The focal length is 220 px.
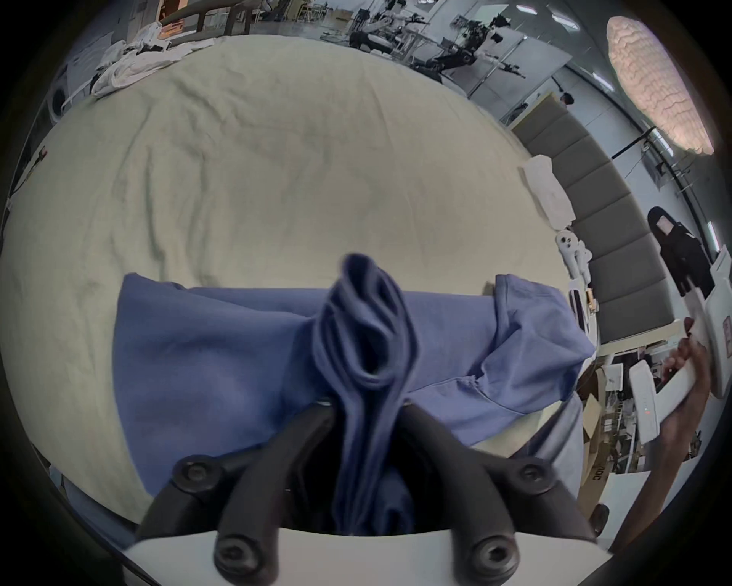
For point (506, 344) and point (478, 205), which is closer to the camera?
point (506, 344)

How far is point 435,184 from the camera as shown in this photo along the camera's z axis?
0.23 meters

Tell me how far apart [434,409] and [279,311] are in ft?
0.41

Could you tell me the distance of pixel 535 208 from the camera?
0.41m

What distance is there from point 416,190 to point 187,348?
24.4 cm

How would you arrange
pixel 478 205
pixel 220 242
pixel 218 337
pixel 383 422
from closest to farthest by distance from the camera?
pixel 383 422
pixel 218 337
pixel 220 242
pixel 478 205

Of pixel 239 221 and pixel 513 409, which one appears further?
pixel 513 409

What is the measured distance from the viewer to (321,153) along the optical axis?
7.15 inches

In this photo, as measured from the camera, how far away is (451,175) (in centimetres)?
26.3

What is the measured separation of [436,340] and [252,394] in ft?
0.42

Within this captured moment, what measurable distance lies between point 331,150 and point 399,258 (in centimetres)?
13.3

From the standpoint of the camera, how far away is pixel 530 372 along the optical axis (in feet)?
0.54

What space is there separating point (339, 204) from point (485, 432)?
0.768ft

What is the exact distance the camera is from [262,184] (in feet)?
0.49

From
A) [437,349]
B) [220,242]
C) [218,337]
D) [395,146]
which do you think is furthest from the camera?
[395,146]

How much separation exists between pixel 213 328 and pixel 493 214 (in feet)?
1.18

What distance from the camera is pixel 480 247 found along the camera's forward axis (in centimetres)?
23.3

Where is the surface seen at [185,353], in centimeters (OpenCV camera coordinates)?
(-10.1, 3.3, 9.0)

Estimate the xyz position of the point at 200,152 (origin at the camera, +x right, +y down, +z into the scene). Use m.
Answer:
(-0.154, -0.130, 0.132)

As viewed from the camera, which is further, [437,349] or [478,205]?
[478,205]

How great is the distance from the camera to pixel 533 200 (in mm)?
429

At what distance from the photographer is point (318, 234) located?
0.15 m

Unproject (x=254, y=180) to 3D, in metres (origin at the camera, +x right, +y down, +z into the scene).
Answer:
(-0.092, -0.093, 0.146)
